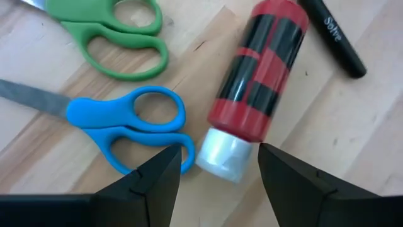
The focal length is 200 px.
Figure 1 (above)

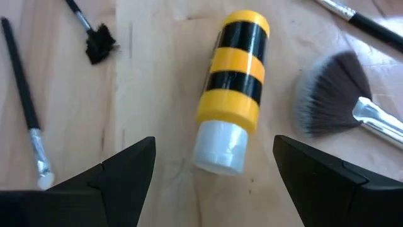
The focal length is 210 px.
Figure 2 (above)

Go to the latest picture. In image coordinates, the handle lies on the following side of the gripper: right.
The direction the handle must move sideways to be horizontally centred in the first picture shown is right.
